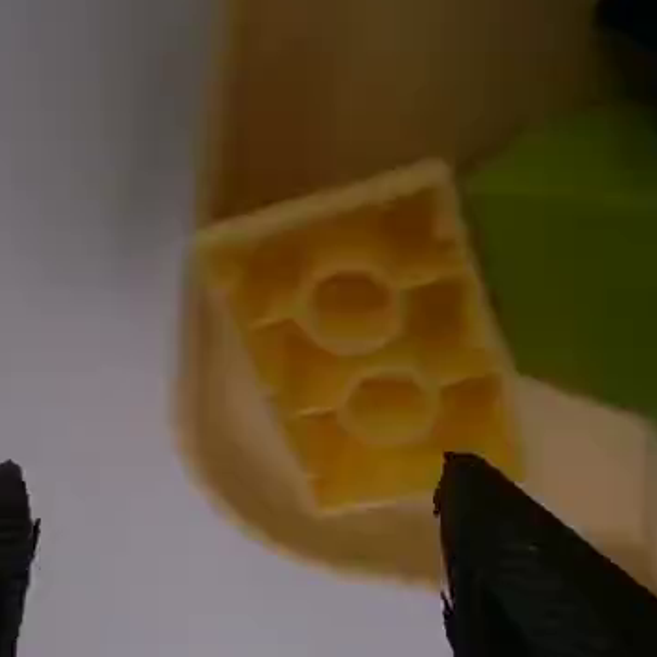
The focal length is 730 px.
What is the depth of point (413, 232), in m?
0.086
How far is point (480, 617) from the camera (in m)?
0.082
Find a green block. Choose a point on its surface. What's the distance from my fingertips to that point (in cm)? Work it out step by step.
Where the fingertips would meet: at (238, 498), depth ≈ 9.5 cm
Green block: at (639, 230), depth ≈ 7.5 cm
Ahead = object depth - fingertip depth = 7.5 - 9.5 = -2.0 cm
Right of the fingertips ≈ 4.2 cm
Down from the fingertips ≈ -3.5 cm
Straight-line distance = sqrt(ahead^2 + right^2 + down^2) = sqrt((-2.0)^2 + 4.2^2 + (-3.5)^2) = 5.8 cm
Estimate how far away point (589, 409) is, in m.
0.119
